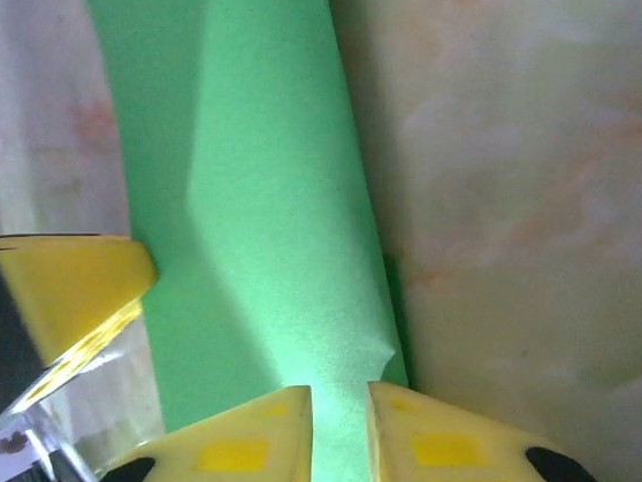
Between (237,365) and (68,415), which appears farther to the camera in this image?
(68,415)

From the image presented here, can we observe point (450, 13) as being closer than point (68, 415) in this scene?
Yes

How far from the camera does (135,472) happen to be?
0.062 meters

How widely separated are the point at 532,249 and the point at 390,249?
0.088ft

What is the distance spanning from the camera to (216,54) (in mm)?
99

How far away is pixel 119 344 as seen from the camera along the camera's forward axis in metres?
0.230

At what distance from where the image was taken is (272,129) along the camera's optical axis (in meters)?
0.094

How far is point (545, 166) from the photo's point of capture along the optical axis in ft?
0.203

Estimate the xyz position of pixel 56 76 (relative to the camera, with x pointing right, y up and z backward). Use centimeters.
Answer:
(-11.5, 7.2, -19.4)

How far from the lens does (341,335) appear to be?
0.097 metres

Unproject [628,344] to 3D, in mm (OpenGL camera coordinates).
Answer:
(42, -14, -61)

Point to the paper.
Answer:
(258, 182)

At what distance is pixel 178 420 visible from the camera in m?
0.163

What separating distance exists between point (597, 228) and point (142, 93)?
11.9 cm

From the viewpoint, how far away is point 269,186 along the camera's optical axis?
9.9cm

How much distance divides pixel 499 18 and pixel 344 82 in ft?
0.096
